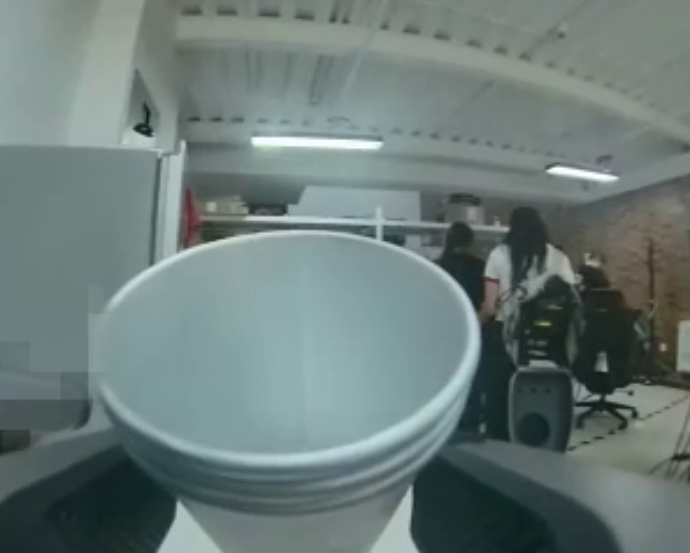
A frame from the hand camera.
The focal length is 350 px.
Input: How long would a straight line from pixel (x=421, y=45) to pixel (x=577, y=342) be?
A) 4 ft
B) 7 ft
Output: B) 7 ft
Input: how far pixel (x=98, y=226) from pixel (x=375, y=108)
A) 5 ft
B) 10 ft
C) 20 ft
Output: B) 10 ft
Input: What's the z-distance of pixel (x=577, y=342) from the camera?
A) 1 ft
B) 5 ft
C) 3 ft
Output: B) 5 ft
Input: Need depth of pixel (x=375, y=108) from the camera.
A) 6 ft
B) 11 ft
C) 3 ft
D) 21 ft
Output: B) 11 ft
Input: I need to know which of pixel (x=98, y=226) and pixel (x=17, y=77) is farther from the camera.
A) pixel (x=17, y=77)
B) pixel (x=98, y=226)
Output: A) pixel (x=17, y=77)
Input: Range to pixel (x=600, y=389)?
A) 9 ft
B) 2 ft
C) 4 ft
Output: A) 9 ft
Input: Pixel (x=421, y=45) is how far from the camera?
A) 2 ft
B) 7 ft
C) 3 ft
Output: B) 7 ft
Input: What's the as-the-crow-flies distance from pixel (x=310, y=242) to pixel (x=600, y=389)?
A) 12 ft
B) 24 ft
C) 6 ft
Output: A) 12 ft
